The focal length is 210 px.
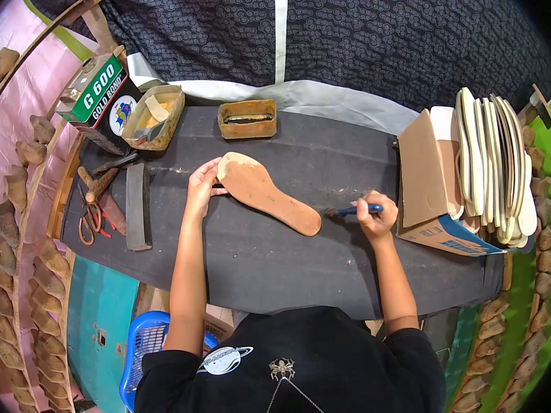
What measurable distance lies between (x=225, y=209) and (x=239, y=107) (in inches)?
9.37

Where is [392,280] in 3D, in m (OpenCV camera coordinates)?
(0.212, 0.131, 0.323)

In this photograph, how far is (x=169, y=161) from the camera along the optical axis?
49.1 centimetres

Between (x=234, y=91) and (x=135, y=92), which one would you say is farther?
(x=234, y=91)

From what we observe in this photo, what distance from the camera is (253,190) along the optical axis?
0.403 metres

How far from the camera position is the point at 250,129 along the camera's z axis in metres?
0.424

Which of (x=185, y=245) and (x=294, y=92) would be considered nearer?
(x=185, y=245)

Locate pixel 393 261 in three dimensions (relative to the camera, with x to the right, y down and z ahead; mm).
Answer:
(210, 97, 326)

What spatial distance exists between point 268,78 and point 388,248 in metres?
0.553

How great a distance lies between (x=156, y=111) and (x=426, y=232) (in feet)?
2.315

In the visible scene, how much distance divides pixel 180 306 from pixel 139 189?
10.49 inches

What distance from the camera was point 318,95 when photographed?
65.6 centimetres

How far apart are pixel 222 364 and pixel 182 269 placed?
0.645 ft

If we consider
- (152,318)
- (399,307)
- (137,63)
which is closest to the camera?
(399,307)

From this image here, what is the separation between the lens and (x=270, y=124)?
42.2cm

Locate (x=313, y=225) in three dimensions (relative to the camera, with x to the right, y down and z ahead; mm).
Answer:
(76, 37, 413)

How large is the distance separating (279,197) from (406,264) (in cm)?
33.0

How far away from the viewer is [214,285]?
384mm

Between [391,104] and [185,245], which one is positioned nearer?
[185,245]

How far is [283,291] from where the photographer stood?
1.254 feet

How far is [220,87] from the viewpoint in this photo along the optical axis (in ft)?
1.976

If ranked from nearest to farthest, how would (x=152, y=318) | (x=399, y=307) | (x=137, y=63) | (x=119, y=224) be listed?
(x=399, y=307) → (x=119, y=224) → (x=137, y=63) → (x=152, y=318)

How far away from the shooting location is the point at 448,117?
31.7 centimetres
